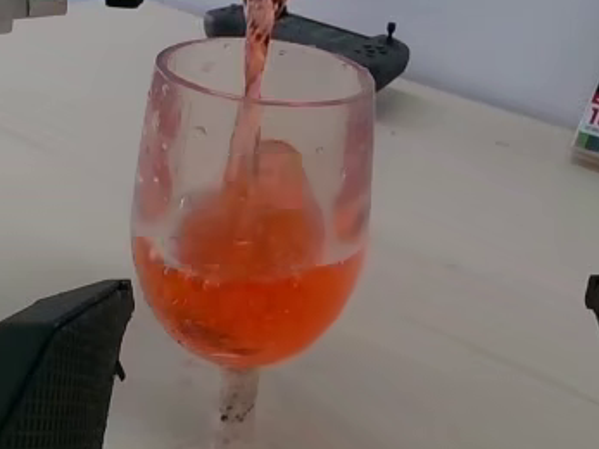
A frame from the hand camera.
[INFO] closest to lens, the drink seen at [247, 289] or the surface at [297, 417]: the drink seen at [247, 289]
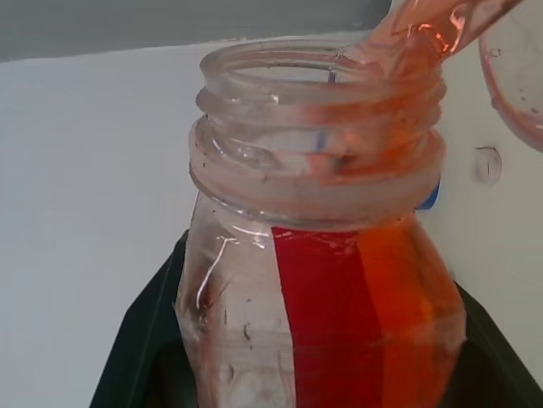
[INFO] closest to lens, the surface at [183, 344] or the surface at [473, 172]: the surface at [183, 344]
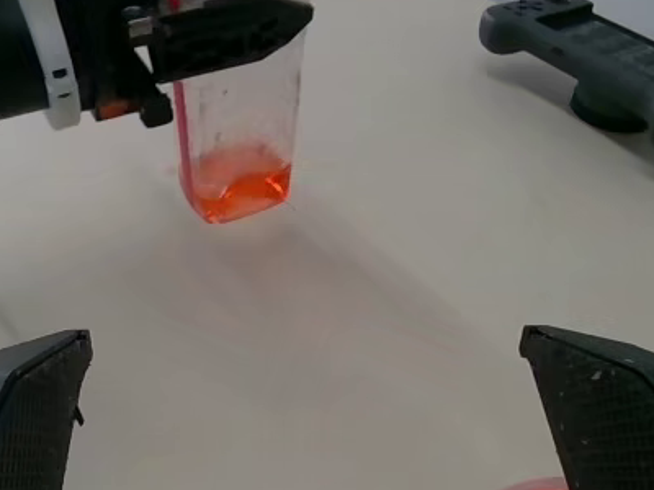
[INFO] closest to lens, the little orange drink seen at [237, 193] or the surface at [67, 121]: the surface at [67, 121]
